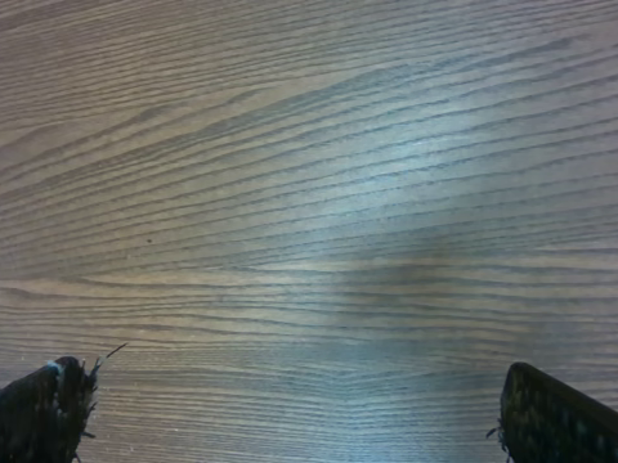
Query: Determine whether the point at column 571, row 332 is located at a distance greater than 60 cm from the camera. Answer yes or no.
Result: No
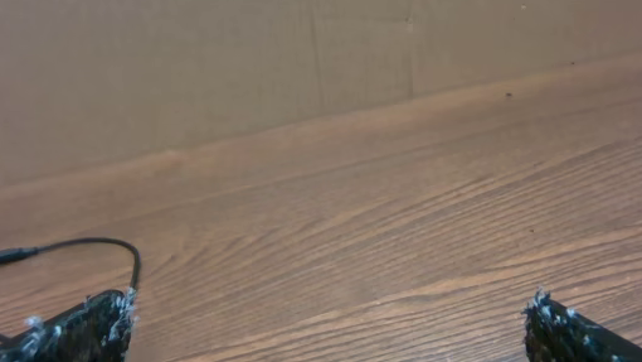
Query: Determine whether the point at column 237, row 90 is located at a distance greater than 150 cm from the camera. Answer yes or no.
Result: No
